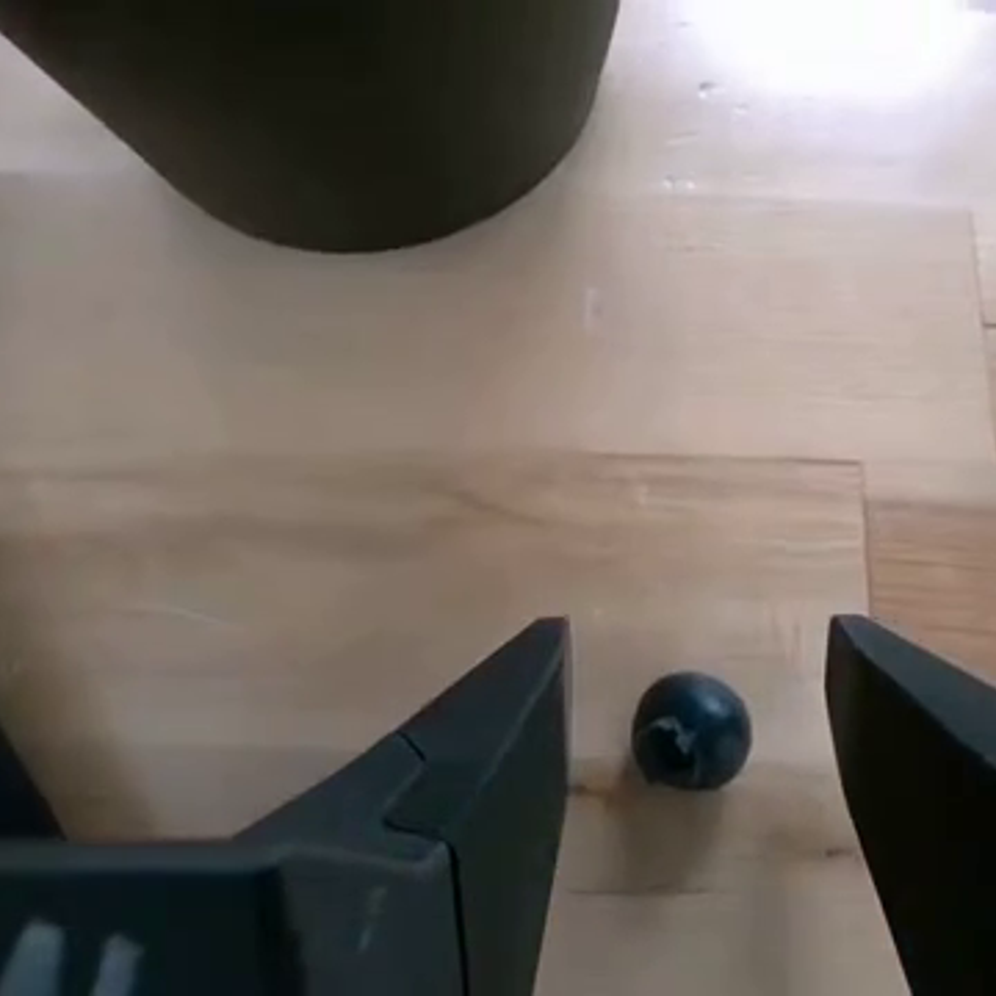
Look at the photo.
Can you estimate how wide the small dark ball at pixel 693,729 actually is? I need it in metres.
0.015 metres.
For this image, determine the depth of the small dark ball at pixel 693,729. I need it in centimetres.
11.2 centimetres.
